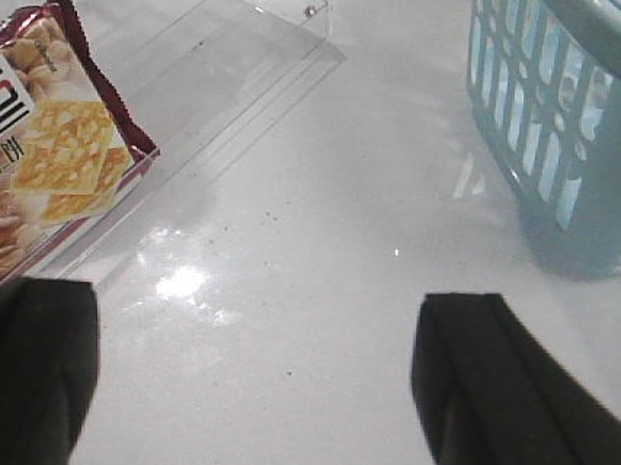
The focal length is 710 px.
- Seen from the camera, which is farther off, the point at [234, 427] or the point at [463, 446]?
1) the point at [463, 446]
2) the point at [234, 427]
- 2)
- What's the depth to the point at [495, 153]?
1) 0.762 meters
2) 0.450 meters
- 2)
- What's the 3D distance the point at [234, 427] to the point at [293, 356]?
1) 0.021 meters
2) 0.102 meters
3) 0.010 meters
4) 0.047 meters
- 4)
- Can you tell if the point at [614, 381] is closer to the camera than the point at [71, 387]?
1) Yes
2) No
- 2)
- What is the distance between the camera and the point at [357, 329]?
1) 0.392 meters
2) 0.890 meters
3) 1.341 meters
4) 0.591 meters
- 1)
